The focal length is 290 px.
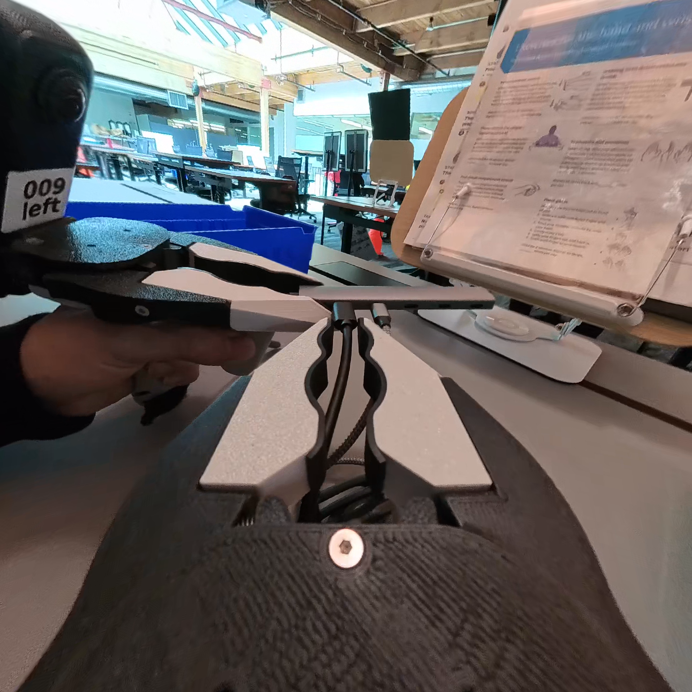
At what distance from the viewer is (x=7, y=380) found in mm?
147

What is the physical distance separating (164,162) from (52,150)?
503.7cm

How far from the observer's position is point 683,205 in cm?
24.8

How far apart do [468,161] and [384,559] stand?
421 millimetres

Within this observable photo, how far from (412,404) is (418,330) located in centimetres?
33.7

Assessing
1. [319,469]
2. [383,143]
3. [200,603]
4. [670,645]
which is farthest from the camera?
[383,143]

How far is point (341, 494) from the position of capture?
18.6cm

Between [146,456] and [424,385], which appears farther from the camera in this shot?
[146,456]

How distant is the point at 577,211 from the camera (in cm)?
28.6

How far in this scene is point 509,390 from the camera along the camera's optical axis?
30.6 centimetres

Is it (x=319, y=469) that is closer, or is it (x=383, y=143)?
(x=319, y=469)

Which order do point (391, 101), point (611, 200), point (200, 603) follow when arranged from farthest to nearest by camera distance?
point (391, 101) > point (611, 200) > point (200, 603)

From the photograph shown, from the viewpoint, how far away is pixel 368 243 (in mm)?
2888

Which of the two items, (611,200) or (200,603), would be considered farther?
(611,200)

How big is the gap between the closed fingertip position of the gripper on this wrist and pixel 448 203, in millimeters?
287

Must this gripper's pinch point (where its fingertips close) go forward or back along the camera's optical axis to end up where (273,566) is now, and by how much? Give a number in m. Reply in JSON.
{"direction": "back", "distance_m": 0.105}

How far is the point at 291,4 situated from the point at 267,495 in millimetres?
7125

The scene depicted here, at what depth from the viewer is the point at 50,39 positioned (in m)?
0.106

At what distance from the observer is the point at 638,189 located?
265mm

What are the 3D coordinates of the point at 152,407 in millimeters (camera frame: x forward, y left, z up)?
(201, 133, -43)

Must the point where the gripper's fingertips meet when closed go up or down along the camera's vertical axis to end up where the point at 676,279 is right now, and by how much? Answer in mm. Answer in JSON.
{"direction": "up", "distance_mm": 42}

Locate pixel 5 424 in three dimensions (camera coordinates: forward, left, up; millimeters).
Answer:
(153, 180, -41)

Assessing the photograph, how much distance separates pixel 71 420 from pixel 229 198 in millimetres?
4941

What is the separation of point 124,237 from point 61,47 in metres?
0.073

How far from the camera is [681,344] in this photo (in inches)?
9.54

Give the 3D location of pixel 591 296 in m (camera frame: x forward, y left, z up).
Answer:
(0.259, -0.219, 0.044)

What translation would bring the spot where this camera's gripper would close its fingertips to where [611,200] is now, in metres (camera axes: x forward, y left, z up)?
(0.121, -0.250, 0.123)
